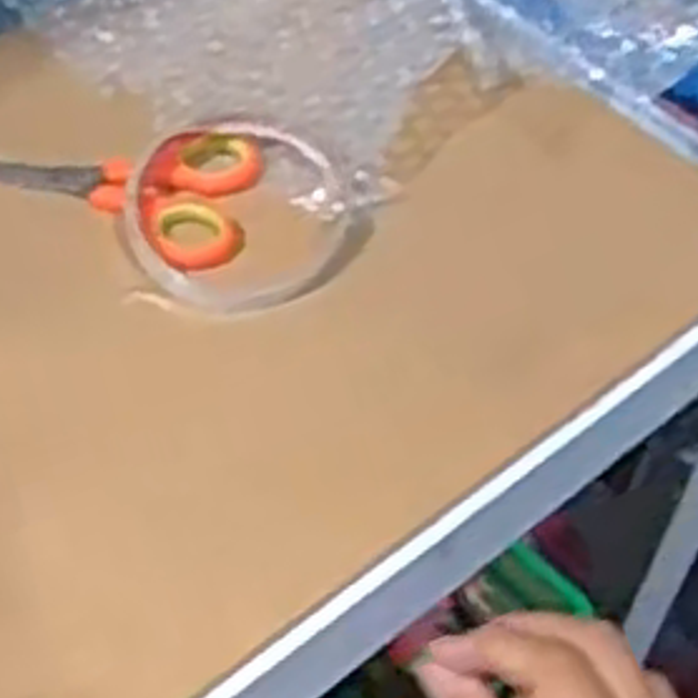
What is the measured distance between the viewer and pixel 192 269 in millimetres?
565

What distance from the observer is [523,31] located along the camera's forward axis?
0.655 meters

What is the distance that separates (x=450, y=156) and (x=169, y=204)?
113 millimetres

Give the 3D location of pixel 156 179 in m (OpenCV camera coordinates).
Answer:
(-0.073, -0.064, 0.582)

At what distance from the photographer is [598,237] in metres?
0.590

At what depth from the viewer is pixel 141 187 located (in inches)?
22.83

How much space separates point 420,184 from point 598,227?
69mm

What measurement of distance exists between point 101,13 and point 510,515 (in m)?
0.278

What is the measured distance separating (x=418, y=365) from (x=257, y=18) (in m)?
0.185

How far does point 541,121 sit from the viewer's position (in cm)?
62.2

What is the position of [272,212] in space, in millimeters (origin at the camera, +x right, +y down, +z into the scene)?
(-29, -51, 583)

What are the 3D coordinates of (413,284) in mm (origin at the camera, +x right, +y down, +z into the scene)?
(23, -23, 577)

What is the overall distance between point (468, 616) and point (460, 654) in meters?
0.295

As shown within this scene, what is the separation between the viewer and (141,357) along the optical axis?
540mm

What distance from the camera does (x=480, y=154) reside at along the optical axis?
613 millimetres

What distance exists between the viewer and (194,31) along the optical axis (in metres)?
0.647

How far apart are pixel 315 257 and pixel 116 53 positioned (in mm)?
140

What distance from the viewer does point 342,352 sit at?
55.5 cm
